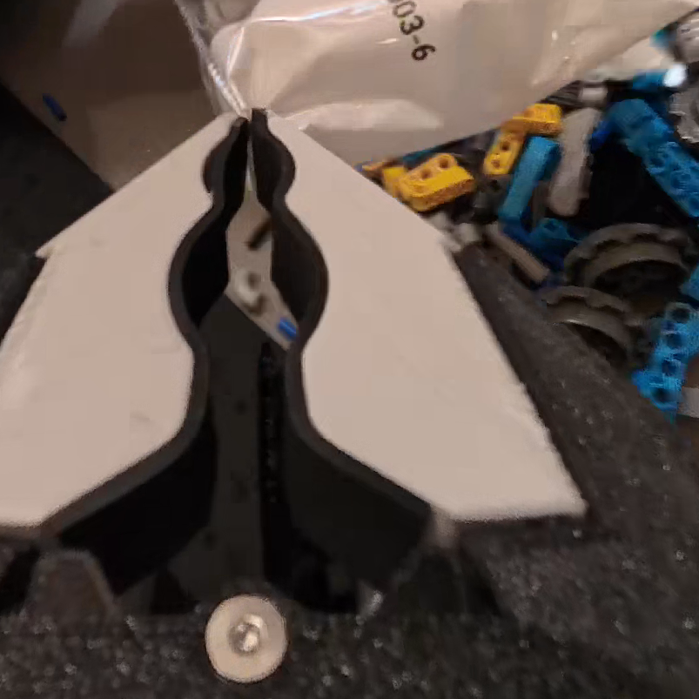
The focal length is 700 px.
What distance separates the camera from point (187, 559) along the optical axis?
303mm

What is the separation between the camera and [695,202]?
0.709ft

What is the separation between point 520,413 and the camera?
0.261 ft

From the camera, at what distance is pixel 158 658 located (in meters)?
0.055

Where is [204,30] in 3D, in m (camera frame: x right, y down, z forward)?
(-0.047, -0.104, 0.204)

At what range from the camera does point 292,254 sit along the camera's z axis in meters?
0.100

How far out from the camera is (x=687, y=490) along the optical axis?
75mm

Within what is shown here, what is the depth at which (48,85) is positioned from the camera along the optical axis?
38.4cm

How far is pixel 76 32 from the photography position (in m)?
0.376

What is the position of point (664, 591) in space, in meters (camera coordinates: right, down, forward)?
(0.025, 0.018, 0.068)

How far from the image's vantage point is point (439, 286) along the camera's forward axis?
92 millimetres
